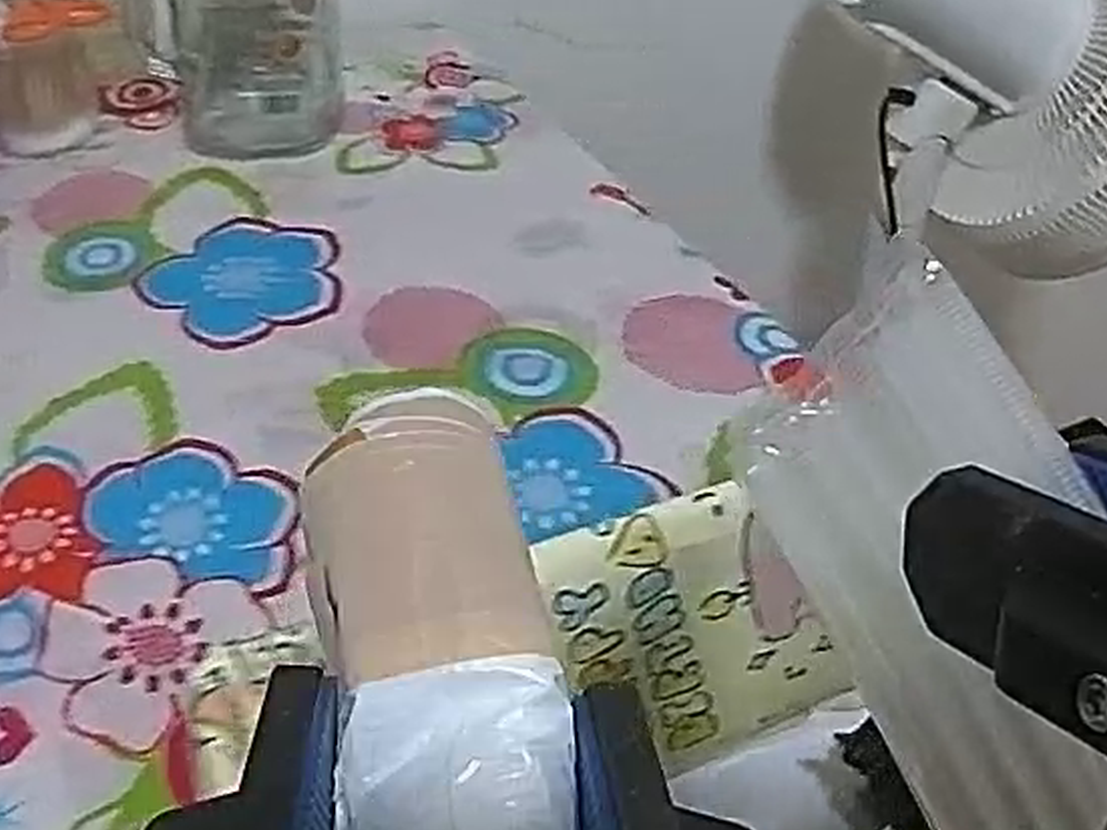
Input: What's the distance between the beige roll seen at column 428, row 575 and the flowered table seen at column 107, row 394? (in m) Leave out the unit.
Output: 0.335
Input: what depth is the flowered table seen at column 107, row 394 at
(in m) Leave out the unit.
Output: 0.436
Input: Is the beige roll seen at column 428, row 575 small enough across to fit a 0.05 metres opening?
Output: yep
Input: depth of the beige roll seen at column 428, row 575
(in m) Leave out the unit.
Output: 0.122
